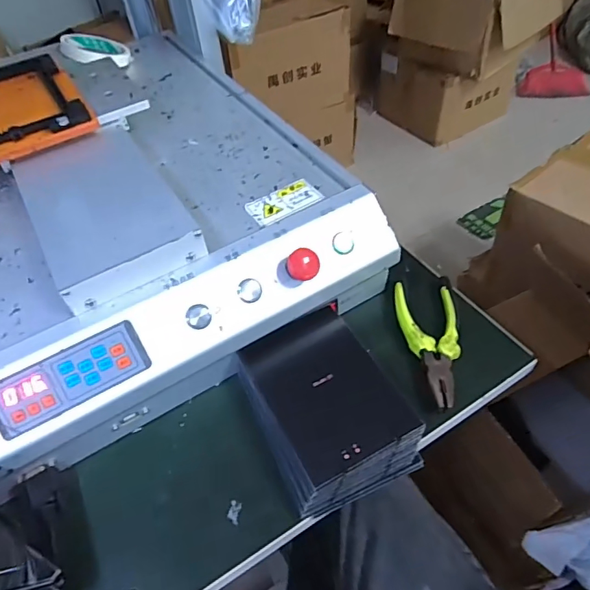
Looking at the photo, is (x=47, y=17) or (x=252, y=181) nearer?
(x=252, y=181)

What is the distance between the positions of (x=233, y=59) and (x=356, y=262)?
1.219 m

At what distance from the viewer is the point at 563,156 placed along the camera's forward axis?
3.259 feet

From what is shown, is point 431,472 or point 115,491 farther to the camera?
point 431,472

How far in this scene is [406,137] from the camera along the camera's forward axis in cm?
207.0

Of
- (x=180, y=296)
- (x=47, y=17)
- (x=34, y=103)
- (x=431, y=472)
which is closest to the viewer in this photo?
(x=180, y=296)

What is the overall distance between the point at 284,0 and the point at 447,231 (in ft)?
3.180

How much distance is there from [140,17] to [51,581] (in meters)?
0.777

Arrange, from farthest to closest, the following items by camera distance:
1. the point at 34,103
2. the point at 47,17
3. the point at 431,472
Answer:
the point at 47,17
the point at 431,472
the point at 34,103

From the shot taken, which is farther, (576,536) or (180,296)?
(576,536)

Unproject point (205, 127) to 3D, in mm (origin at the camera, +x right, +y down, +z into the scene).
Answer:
(-106, -199, 558)

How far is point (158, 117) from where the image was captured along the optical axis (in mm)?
577

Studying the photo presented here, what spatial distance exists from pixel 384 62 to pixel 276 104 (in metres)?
0.678

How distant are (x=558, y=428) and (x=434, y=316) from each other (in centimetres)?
54.8

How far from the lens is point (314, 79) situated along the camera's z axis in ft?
5.257

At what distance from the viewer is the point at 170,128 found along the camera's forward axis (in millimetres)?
561

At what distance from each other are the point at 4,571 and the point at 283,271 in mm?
318

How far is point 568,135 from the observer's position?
1.783 metres

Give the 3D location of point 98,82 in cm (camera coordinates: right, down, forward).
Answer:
(-23.4, -25.3, 55.9)

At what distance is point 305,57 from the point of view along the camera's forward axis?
1543 millimetres

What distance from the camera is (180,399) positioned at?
444mm

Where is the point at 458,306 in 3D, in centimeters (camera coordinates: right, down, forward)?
(17.0, 1.2, 49.0)

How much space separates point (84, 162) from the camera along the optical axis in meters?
0.481
